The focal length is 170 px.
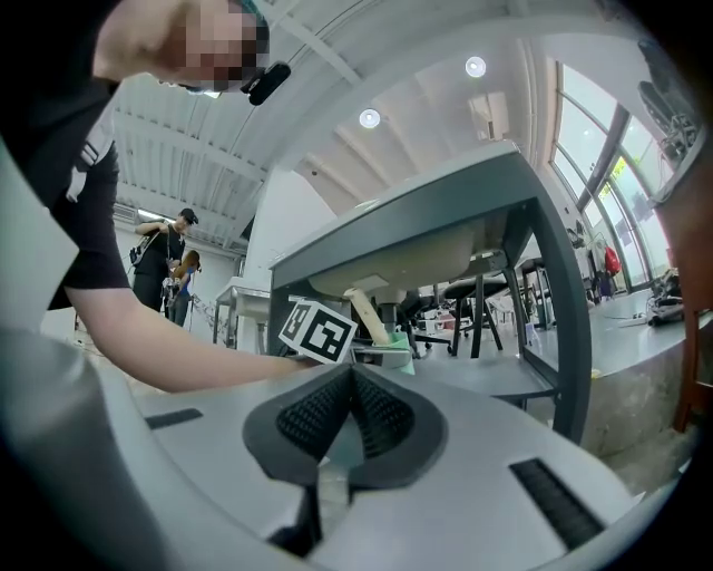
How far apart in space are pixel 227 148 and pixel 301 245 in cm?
277.4

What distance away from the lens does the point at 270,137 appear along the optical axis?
1.66 m

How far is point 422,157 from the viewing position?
453.9 centimetres

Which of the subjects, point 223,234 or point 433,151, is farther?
point 433,151

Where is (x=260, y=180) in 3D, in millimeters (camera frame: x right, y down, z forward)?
(-1455, -1548, 2108)

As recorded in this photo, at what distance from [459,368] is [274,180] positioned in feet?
8.09

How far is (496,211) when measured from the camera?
0.16 meters

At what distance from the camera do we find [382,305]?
17.79 inches

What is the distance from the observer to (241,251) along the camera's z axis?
4.09m

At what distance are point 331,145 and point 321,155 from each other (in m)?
0.48

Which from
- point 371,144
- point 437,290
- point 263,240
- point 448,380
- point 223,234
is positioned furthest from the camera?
point 371,144

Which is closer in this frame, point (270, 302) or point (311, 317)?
point (311, 317)

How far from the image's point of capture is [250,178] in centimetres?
205.6

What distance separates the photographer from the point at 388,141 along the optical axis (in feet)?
13.29

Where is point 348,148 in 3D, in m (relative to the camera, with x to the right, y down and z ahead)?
(-0.252, -4.076, 4.337)

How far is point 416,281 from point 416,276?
0.101 ft

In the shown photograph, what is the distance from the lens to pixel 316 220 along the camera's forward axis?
357.5 centimetres

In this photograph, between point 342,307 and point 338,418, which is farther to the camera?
point 342,307

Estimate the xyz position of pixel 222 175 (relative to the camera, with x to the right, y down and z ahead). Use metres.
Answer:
(-2.216, -1.766, 2.056)

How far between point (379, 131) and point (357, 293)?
548.1 cm

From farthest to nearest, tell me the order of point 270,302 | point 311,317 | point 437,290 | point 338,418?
1. point 437,290
2. point 270,302
3. point 311,317
4. point 338,418

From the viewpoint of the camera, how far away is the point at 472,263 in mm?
478

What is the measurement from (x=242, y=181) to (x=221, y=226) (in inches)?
66.08
